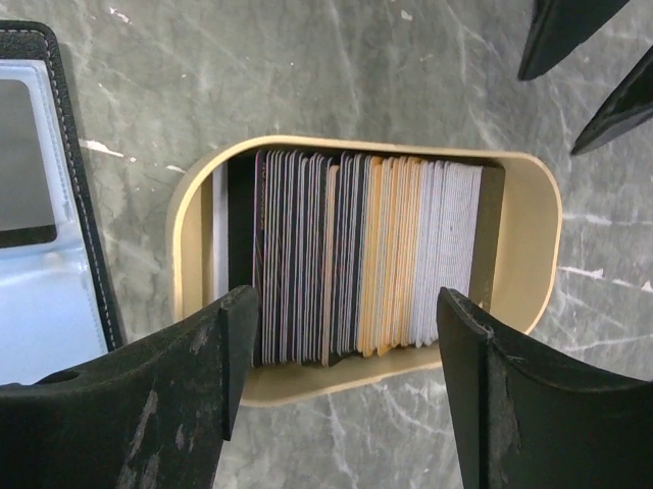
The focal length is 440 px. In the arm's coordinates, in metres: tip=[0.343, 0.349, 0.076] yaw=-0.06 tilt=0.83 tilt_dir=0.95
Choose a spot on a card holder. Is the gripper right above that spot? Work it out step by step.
Card holder: pixel (19, 308)
Spot straight below the gripper: (307, 274)
Gap right in the image ≈ -0.098 m
Gap up in the image ≈ -0.004 m
Image right, in the arm's axes = (cos(yaw), sin(yaw)) = (cos(-0.06), sin(-0.06)) = (0.998, -0.060)
Image up, in the arm's axes = (-sin(yaw), cos(yaw)) = (0.060, 0.998)
Move = gap right × image right + gap up × image up = -0.098 × (0.998, -0.060) + (-0.004) × (0.060, 0.998) = (-0.098, 0.002) m
Goal = tip + move = (0.343, 0.349) + (-0.098, 0.002) = (0.245, 0.351) m
Distance to move = √((-0.098)² + 0.002²) = 0.098 m
Lined up (within 0.02 m)? 0.098 ≥ 0.02, so no
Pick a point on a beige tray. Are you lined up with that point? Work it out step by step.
Beige tray: pixel (281, 384)
Spot straight below the gripper: (307, 274)
Gap right in the image ≈ -0.015 m
Gap up in the image ≈ -0.042 m
Image right, in the arm's axes = (cos(yaw), sin(yaw)) = (cos(-0.06), sin(-0.06)) = (0.998, -0.060)
Image up, in the arm's axes = (-sin(yaw), cos(yaw)) = (0.060, 0.998)
Move = gap right × image right + gap up × image up = -0.015 × (0.998, -0.060) + (-0.042) × (0.060, 0.998) = (-0.017, -0.041) m
Goal = tip + move = (0.343, 0.349) + (-0.017, -0.041) = (0.326, 0.308) m
Distance to move = √((-0.017)² + (-0.041)²) = 0.044 m
Lined up (within 0.02 m)? 0.044 ≥ 0.02, so no
